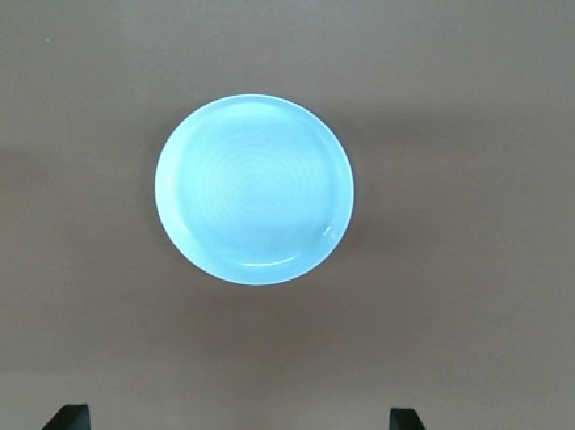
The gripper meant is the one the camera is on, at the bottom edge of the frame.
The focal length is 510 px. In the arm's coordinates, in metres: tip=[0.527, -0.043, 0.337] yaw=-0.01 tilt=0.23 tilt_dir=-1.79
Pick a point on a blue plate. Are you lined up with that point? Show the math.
Blue plate: pixel (254, 175)
Going straight down, the gripper lands at: (280, 179)
Gap right in the picture ≈ -0.025 m
Gap up in the picture ≈ 0.004 m
Picture right, in the arm's axes = (cos(yaw), sin(yaw)) = (cos(-0.01), sin(-0.01)) = (1.000, -0.010)
Picture up, in the arm's axes = (-sin(yaw), cos(yaw)) = (0.010, 1.000)
Move = gap right × picture right + gap up × picture up = -0.025 × (1.000, -0.010) + 0.004 × (0.010, 1.000) = (-0.025, 0.004) m
Goal = tip + move = (0.527, -0.043) + (-0.025, 0.004) = (0.502, -0.039) m
Length of the move = √((-0.025)² + 0.004²) = 0.025 m
Lined up (within 0.02 m)? 0.025 ≥ 0.02, so no
